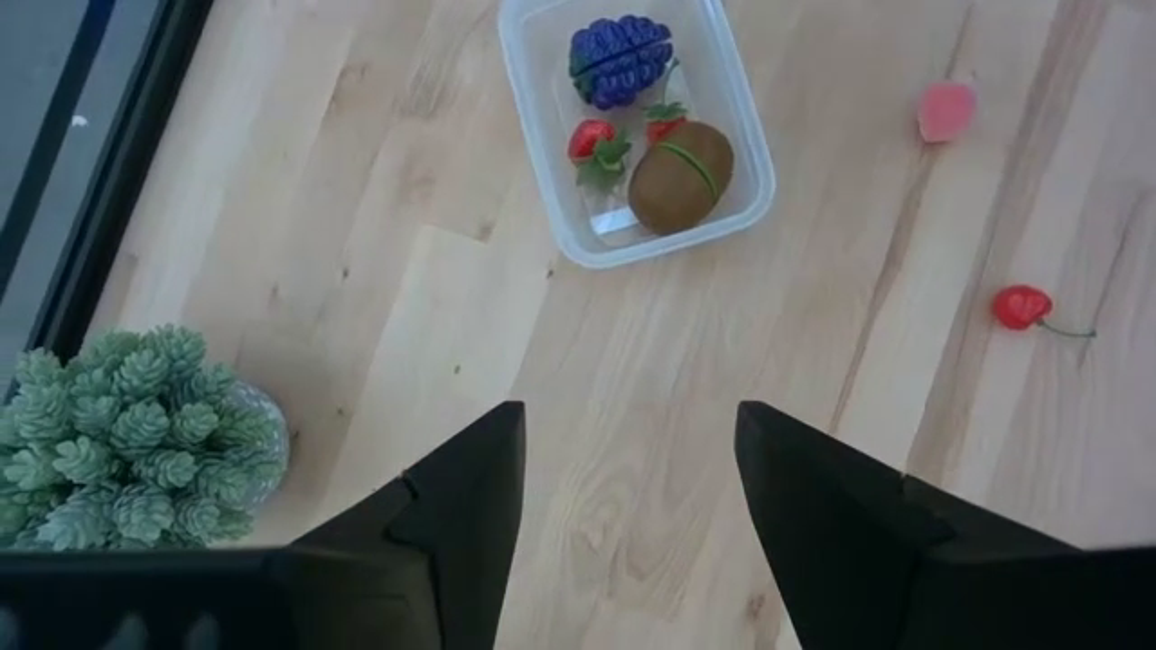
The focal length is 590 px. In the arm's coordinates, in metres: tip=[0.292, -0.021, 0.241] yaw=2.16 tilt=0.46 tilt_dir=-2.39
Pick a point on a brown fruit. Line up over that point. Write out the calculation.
Brown fruit: pixel (681, 174)
Going straight down, the gripper lands at: (635, 405)
Error right in the picture: about 0.027 m
Error up in the picture: about 0.125 m
Picture right, in the arm's axes = (cos(yaw), sin(yaw)) = (cos(2.16), sin(2.16)) = (-0.556, 0.831)
Picture up, in the arm's axes = (-sin(yaw), cos(yaw)) = (-0.831, -0.556)
Move = error right * picture right + error up * picture up = 0.027 * (-0.556, 0.831) + 0.125 * (-0.831, -0.556) = (-0.119, -0.047) m
Target = tip + move = (0.292, -0.021) + (-0.119, -0.047) = (0.173, -0.068) m
Distance to move = sqrt((-0.119)^2 + (-0.047)^2) = 0.128 m
Already lined up (within 0.02 m)? 0.128 >= 0.02, so no
